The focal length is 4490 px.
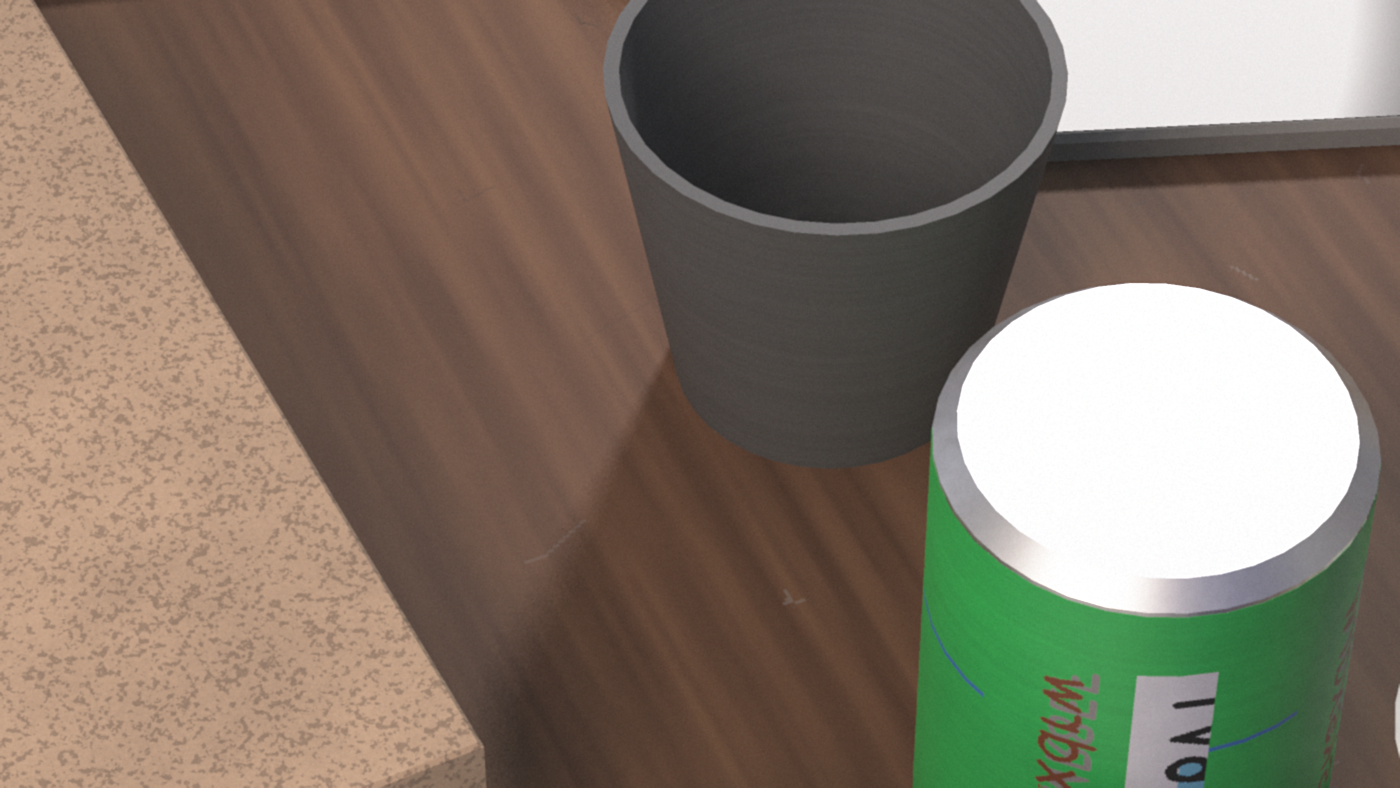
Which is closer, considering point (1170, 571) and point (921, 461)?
point (1170, 571)

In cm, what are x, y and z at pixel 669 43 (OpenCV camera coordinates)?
(-0.6, -6.8, 87.1)

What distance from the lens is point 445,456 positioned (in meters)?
0.88

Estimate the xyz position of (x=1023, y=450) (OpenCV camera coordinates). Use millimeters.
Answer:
(53, 9, 736)

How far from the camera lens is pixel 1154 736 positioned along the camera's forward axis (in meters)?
0.74

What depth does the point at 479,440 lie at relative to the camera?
88.7cm

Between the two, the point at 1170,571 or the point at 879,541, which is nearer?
the point at 1170,571

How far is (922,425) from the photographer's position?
0.88 metres

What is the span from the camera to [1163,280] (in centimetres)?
91.7

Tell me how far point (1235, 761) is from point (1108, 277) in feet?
0.62

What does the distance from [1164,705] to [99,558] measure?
19.4 cm

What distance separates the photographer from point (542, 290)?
0.92 m

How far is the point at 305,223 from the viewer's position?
929 millimetres

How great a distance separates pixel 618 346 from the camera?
905 millimetres

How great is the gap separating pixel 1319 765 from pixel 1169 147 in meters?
0.20

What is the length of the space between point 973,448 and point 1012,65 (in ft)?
0.49

